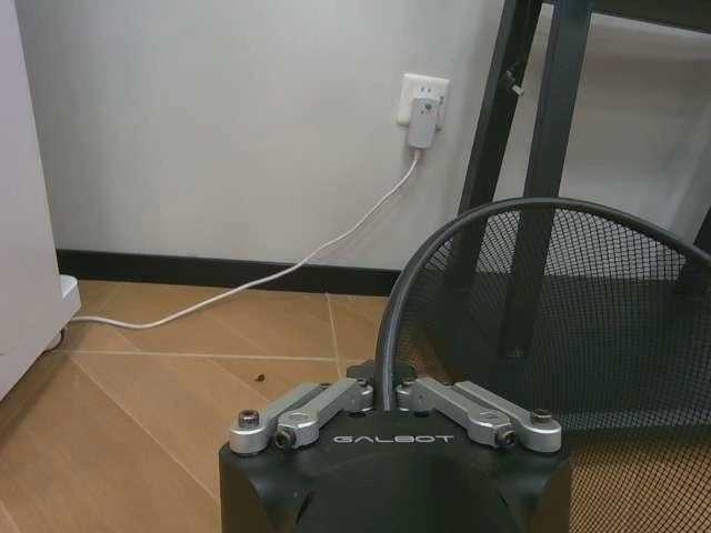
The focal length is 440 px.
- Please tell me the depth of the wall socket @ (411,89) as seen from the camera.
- 75.2 centimeters
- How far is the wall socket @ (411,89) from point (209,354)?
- 55.7 centimeters
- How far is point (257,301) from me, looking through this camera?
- 83.4 centimeters
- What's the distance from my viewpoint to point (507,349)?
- 59.8 centimeters
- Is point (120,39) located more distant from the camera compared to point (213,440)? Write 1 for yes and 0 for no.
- 1
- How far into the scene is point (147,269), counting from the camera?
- 83.5 centimeters
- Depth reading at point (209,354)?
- 67.1 centimeters
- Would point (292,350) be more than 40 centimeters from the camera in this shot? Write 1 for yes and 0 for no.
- 1
